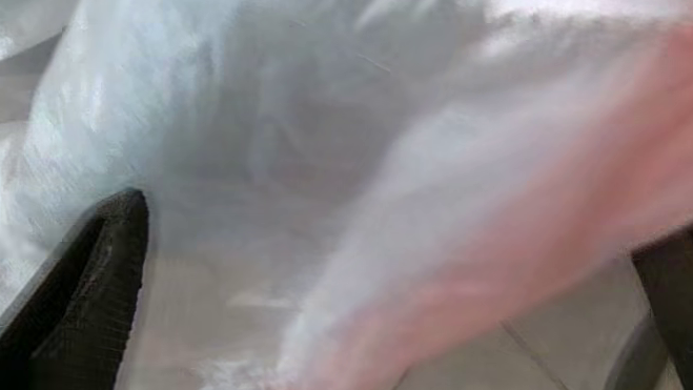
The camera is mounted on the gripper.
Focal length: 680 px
- range to the surface at (x=203, y=368): 193 mm
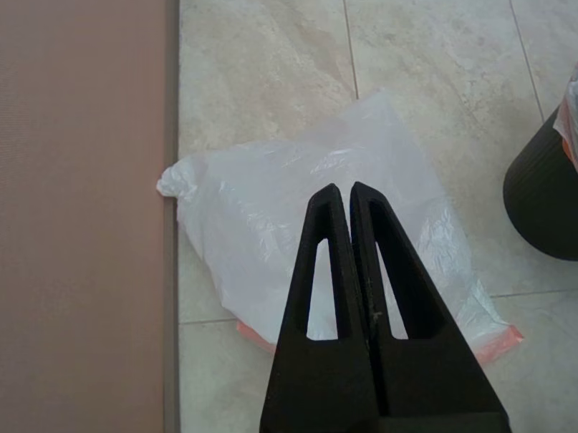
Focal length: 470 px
- range to the surface at (x=383, y=55): 832 mm
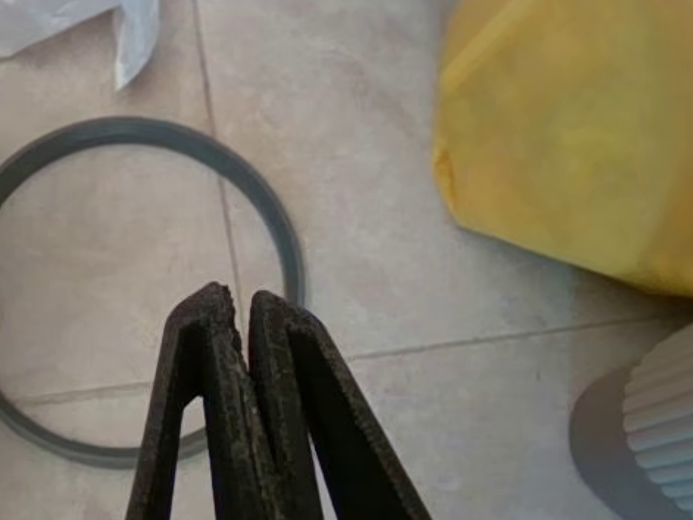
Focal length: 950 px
- range to the surface at (x=483, y=140): 668 mm
